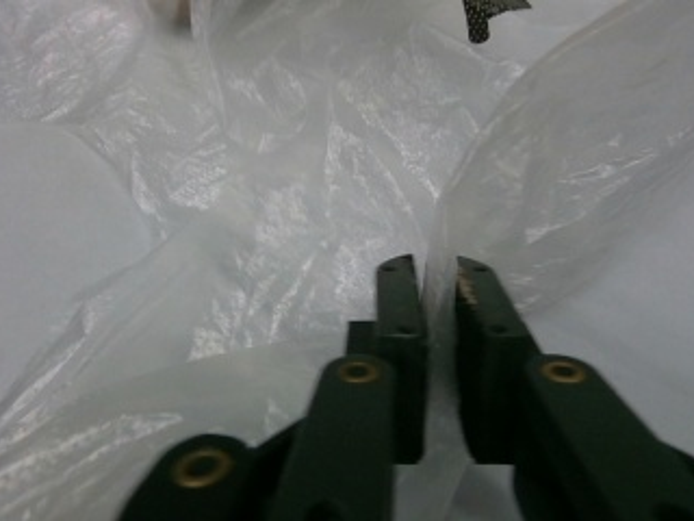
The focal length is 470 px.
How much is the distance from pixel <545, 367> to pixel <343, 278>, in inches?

3.8

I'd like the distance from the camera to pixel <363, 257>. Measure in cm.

16.0

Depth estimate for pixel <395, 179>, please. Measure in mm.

168

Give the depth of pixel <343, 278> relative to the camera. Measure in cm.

15.8

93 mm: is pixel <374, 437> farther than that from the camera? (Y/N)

N

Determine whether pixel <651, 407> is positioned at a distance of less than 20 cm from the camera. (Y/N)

Y

